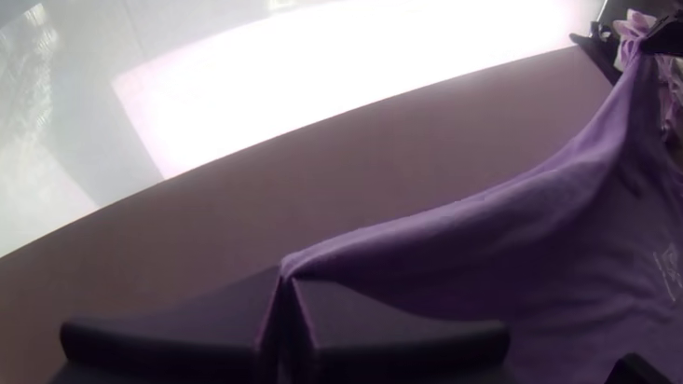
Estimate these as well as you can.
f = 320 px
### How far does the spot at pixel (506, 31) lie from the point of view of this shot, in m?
0.482 m.

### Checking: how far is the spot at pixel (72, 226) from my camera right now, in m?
0.195 m.

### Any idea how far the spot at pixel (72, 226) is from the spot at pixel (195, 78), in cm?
19.5 cm.

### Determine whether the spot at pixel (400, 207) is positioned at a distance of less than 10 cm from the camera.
Nope.

